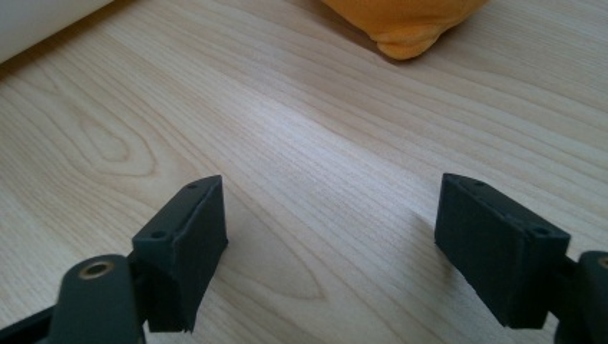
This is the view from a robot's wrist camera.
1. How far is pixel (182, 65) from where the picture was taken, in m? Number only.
0.152
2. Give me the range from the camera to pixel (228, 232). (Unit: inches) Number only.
4.4
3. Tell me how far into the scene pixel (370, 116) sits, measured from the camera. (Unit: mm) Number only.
135
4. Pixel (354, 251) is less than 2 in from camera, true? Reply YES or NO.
NO
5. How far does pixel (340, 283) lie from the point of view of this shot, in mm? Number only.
101
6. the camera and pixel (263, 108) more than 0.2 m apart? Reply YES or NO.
NO
